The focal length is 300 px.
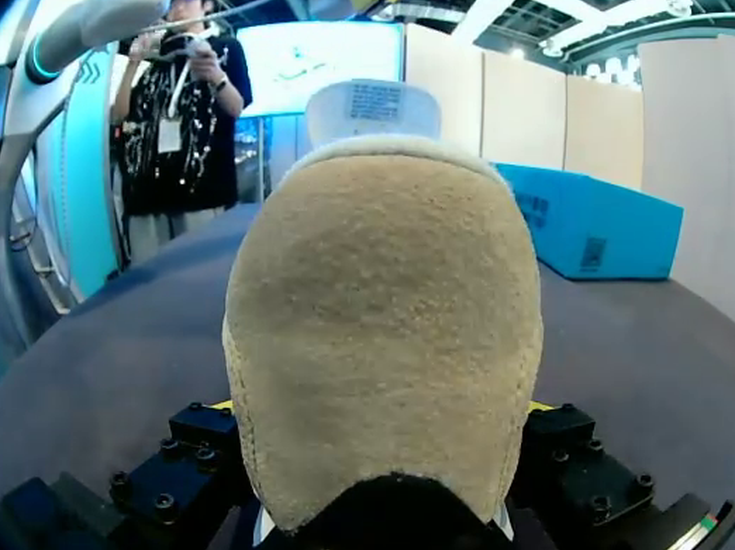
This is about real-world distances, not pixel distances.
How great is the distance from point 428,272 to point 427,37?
2194 mm

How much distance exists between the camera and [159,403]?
141 millimetres

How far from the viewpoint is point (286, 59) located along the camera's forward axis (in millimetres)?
1402

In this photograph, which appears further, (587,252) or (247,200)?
(247,200)

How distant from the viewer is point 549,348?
0.657ft

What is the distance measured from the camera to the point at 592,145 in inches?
64.83

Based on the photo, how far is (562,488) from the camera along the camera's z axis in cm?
4.3

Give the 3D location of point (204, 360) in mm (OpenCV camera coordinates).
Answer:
(-118, 61, 185)

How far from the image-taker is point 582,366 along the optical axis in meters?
0.174

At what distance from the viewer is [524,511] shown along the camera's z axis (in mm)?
85

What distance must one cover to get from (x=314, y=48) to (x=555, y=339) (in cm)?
190.9

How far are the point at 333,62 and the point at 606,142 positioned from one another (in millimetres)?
1980

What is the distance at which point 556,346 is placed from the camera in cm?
20.0

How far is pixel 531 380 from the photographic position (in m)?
0.060

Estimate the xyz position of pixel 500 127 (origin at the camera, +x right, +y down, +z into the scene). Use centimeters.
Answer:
(100.1, -114.3, 190.2)

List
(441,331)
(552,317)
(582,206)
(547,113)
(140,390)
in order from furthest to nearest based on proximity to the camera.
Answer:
(547,113)
(582,206)
(552,317)
(140,390)
(441,331)

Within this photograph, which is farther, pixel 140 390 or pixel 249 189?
pixel 249 189

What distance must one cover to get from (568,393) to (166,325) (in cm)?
32.5

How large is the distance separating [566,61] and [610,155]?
2.072m

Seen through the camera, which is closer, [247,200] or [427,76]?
[427,76]

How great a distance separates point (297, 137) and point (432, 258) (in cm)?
228.0

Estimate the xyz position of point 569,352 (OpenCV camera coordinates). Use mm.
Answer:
(161, 62, 191)

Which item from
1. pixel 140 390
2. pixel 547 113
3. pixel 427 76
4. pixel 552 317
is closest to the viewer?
pixel 140 390
